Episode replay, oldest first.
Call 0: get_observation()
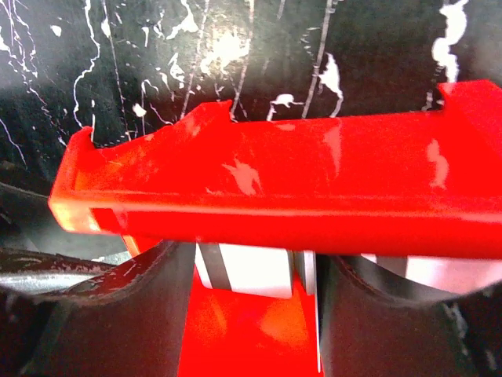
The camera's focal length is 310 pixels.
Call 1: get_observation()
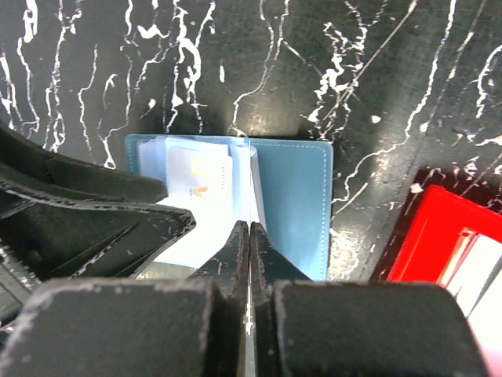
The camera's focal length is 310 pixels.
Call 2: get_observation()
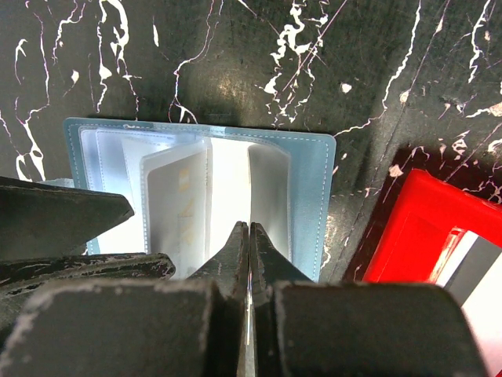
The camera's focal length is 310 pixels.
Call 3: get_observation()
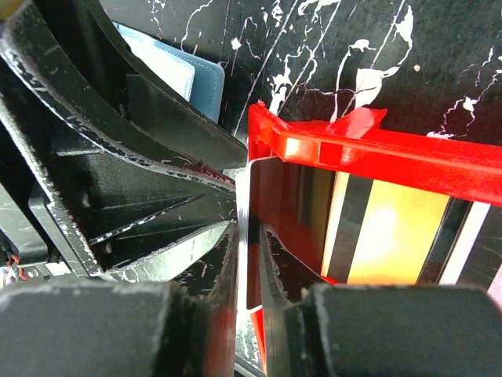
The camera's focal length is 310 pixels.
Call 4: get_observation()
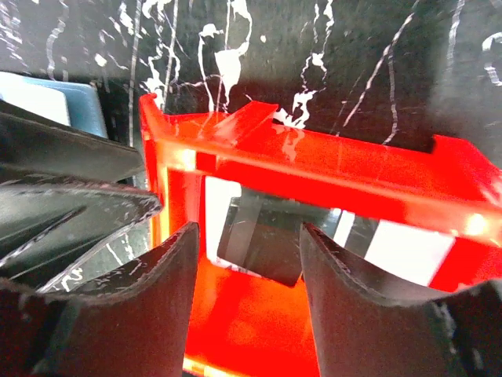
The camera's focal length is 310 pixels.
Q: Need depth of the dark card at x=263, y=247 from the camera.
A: 19.5cm
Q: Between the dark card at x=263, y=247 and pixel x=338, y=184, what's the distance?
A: 10.8cm
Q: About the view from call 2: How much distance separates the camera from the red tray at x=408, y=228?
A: 12.8cm
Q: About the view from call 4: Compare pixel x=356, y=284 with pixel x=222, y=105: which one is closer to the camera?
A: Pixel x=356, y=284
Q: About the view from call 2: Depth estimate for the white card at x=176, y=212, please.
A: 17.3cm
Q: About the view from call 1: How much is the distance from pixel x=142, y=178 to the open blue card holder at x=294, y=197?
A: 10.8cm
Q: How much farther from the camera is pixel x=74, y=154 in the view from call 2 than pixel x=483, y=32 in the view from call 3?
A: 7.0cm
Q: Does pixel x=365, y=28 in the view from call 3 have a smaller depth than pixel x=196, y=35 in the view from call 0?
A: No
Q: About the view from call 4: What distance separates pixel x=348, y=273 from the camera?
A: 8.7cm
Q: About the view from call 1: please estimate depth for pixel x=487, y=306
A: 17.6cm
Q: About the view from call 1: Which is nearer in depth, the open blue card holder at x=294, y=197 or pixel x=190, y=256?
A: The open blue card holder at x=294, y=197
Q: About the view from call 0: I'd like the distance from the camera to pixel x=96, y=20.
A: 13.0cm
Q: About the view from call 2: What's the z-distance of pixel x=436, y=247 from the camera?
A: 11.8cm
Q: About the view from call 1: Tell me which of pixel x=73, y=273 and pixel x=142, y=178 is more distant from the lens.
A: Pixel x=142, y=178
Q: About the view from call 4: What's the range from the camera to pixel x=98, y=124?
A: 18.1cm
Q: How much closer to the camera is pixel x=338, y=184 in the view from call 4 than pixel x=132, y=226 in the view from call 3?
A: 2.8cm
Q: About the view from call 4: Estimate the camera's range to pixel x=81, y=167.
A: 15.8cm
